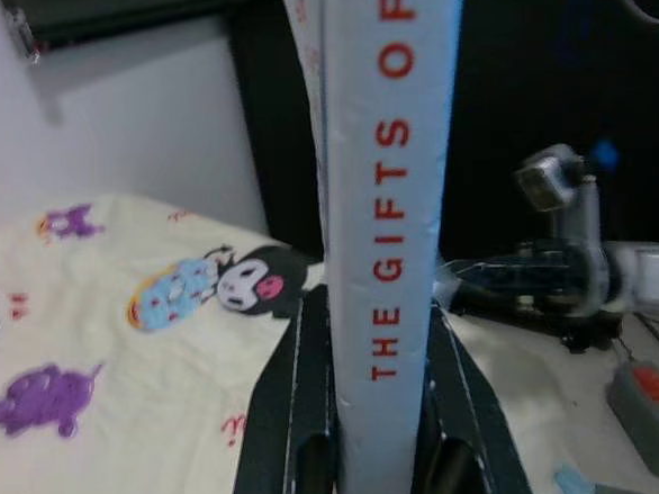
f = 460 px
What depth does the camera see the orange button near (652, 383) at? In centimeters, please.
47.1 centimeters
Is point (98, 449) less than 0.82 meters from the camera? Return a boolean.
True
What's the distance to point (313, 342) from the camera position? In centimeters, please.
7.7 centimeters
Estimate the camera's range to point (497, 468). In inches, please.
2.4 inches
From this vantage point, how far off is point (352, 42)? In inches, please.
2.0 inches
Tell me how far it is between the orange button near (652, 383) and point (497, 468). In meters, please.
0.525 meters
